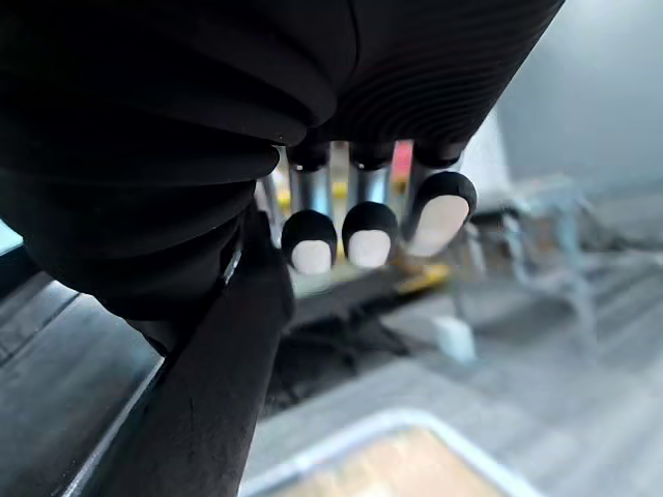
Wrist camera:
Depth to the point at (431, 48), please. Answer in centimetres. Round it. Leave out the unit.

6

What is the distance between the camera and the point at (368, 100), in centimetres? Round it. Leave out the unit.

7

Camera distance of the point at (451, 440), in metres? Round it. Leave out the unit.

0.26

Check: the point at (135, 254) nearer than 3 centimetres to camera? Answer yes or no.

no

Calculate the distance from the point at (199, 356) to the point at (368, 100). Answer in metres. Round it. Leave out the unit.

0.07

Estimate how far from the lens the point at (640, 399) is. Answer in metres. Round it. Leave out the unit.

0.86

